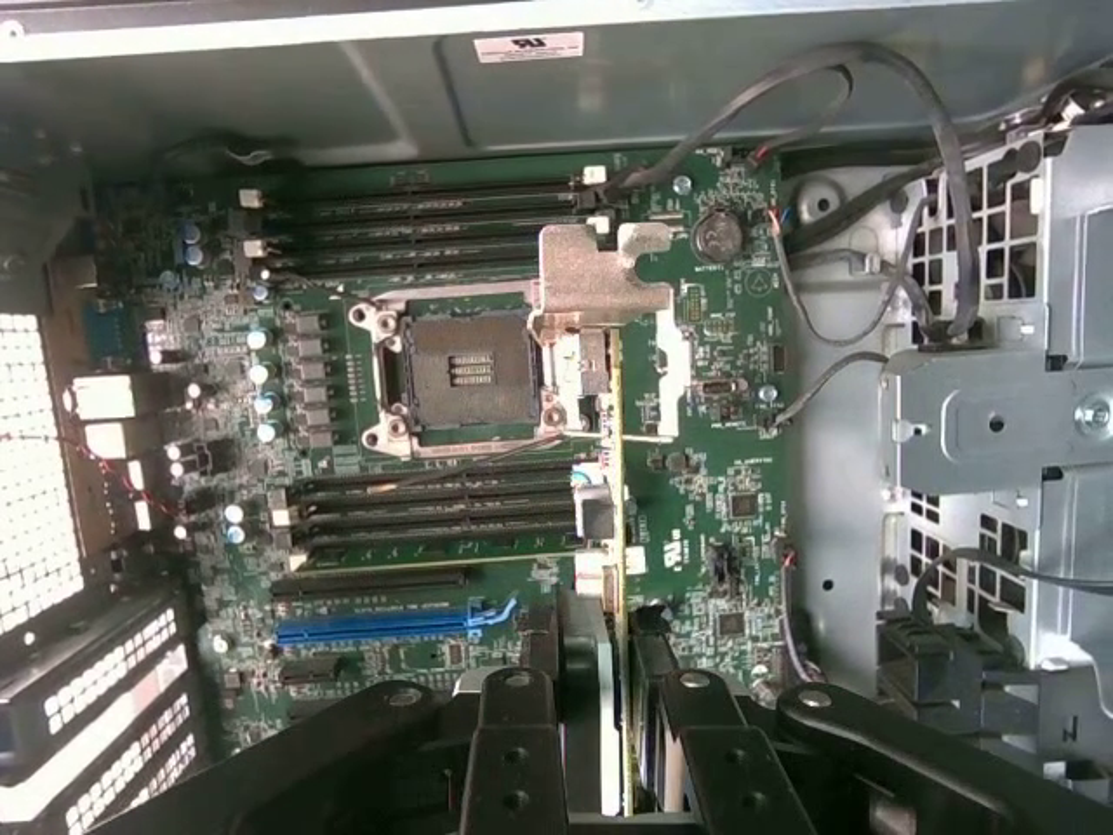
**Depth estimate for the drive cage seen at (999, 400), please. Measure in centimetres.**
About 23.7 centimetres

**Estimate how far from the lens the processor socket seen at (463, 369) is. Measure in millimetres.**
About 307 millimetres

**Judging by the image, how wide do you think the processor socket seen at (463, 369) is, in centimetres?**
About 5.8 centimetres

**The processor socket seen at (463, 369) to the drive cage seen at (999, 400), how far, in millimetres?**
About 209 millimetres

